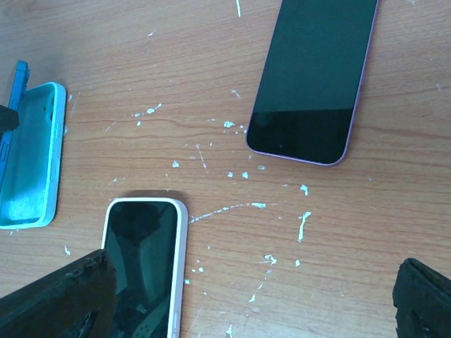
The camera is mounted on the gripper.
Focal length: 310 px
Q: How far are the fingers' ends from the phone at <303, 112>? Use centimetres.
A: 13.8 centimetres
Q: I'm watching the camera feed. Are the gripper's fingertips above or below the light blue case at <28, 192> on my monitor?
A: below
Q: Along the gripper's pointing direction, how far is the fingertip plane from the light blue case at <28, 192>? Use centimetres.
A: 18.7 centimetres
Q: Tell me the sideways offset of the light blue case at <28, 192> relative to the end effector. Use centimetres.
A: left by 23.1 centimetres
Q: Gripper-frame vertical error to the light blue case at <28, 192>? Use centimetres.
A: down by 9.9 centimetres
